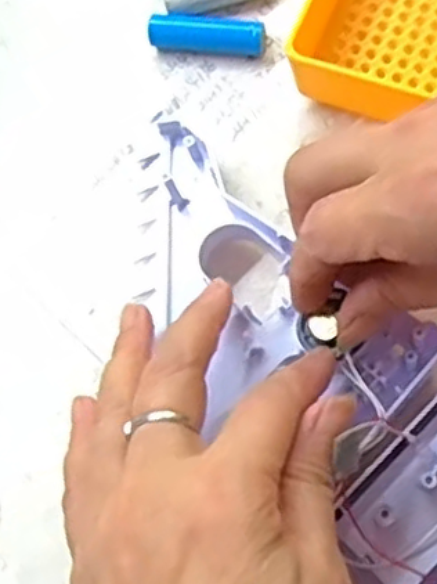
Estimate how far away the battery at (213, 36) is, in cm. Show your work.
Endpoints: (147, 31), (265, 40)
Real size: about 5.1 cm
Apparent size = sqrt((265 - 147)^2 + (40 - 31)^2) = 118 px
Focal length: about 830 px
Depth = focal length * real size / apparent size = 830 * 5.1 / 118 = 35.9 cm
